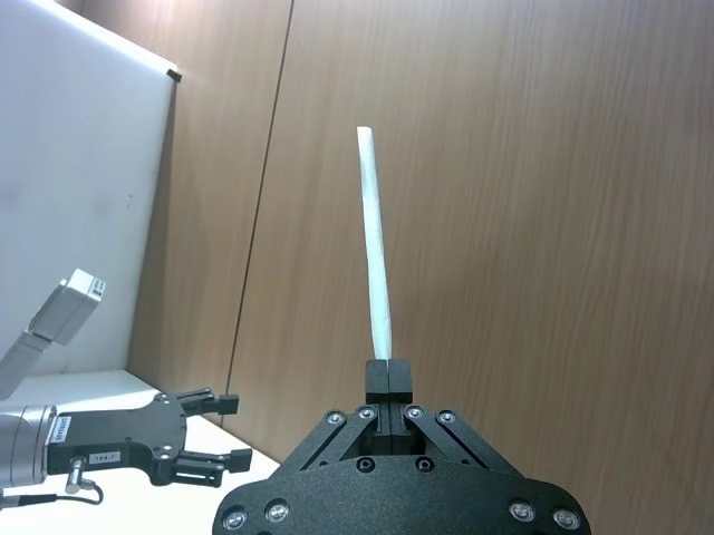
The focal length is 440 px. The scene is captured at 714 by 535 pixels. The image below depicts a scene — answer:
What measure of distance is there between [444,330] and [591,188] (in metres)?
0.23

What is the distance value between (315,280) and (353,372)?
0.15 metres

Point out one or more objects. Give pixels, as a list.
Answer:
- straw (374,254)

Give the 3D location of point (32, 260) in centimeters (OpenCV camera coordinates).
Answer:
(-60.0, -1.3, 79.9)

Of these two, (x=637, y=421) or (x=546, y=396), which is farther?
(x=546, y=396)

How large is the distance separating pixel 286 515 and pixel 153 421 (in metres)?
0.32

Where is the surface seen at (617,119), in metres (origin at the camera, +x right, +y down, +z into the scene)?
(0.262, -0.150, 0.440)

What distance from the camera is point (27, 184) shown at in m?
0.77

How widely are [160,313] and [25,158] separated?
14.61 inches

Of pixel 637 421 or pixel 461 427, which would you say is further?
pixel 637 421

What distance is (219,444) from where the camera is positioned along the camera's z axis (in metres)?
0.71

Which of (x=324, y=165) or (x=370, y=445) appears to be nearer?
(x=370, y=445)

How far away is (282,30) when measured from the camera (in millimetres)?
754

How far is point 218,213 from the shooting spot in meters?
0.82

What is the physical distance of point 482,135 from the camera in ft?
1.72

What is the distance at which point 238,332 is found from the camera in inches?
30.33

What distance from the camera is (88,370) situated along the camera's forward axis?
91.5cm

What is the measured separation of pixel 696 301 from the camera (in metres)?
0.39
